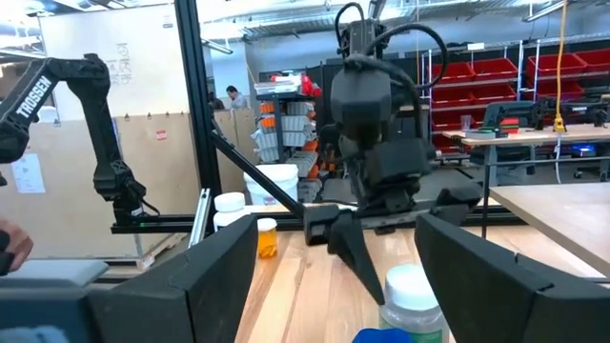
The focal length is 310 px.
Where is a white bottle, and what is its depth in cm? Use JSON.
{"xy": [230, 201], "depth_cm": 52.7}
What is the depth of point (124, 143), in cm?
211.0
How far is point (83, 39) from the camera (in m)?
2.65
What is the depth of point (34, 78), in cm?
53.0
